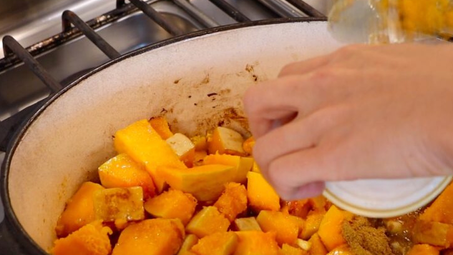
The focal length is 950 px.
Give the true size of the jar lid at (x=385, y=195) along its longest axis. A rough figure will do.
7cm
